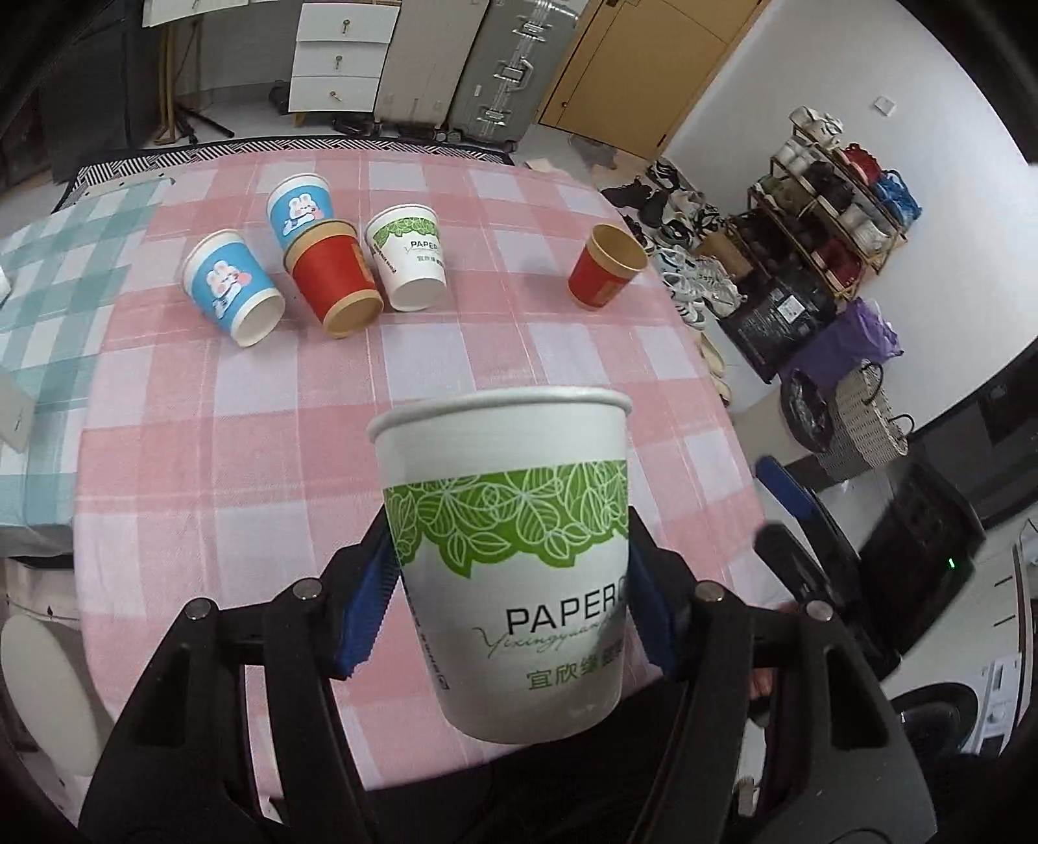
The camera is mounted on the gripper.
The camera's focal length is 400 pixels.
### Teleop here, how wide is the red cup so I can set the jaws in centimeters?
6.2 centimetres

